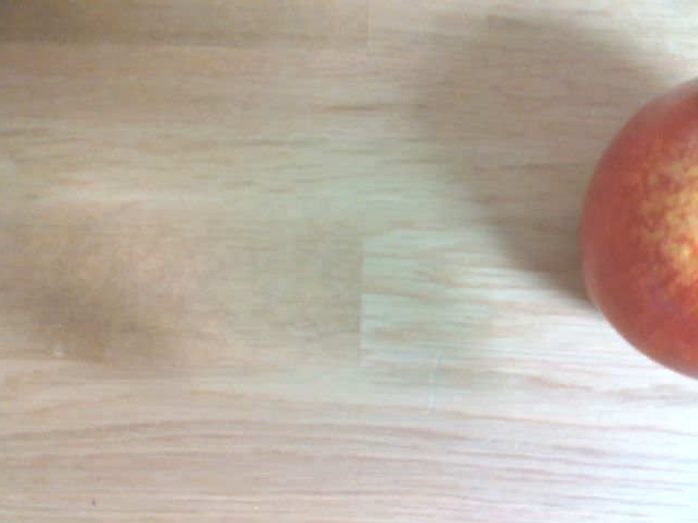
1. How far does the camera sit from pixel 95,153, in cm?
about 18.6 cm
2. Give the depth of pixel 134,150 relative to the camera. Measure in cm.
about 18.6 cm
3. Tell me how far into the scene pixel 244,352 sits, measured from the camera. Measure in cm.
about 18.6 cm
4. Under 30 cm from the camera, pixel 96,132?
yes
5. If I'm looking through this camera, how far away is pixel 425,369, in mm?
about 185 mm
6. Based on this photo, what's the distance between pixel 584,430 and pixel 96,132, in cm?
about 15.8 cm
